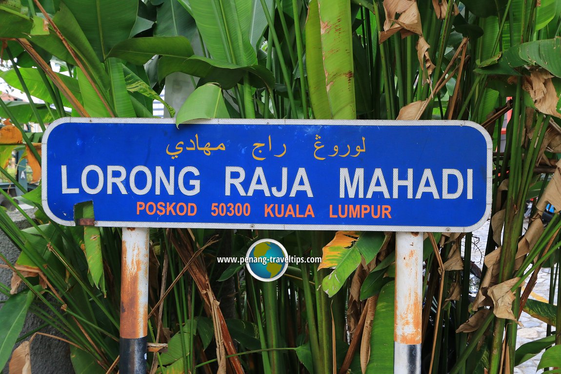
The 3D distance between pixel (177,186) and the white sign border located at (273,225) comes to 0.24 m.
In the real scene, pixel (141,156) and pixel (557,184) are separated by 1.01 m, point to point.
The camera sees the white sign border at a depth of 1.38 m.
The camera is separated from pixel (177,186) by 1.39 m.
